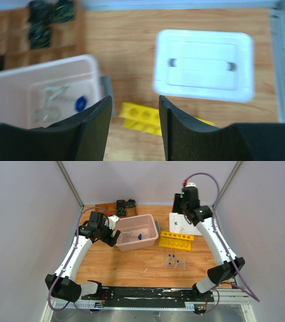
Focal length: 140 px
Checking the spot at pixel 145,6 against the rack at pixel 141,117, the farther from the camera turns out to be the spot at pixel 145,6.
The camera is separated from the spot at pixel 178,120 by 8 centimeters.
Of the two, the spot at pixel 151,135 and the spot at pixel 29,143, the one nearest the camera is the spot at pixel 29,143.
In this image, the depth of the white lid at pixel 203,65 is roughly 46 centimeters.
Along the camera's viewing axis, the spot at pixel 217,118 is 43 centimeters out.
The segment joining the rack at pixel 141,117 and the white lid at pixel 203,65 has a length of 26 centimeters.
